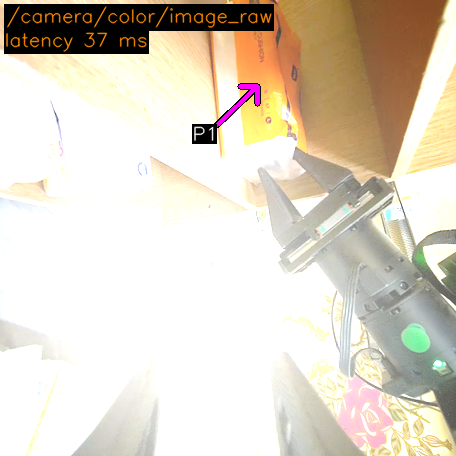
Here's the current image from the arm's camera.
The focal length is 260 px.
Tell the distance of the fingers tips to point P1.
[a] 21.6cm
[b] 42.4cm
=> a
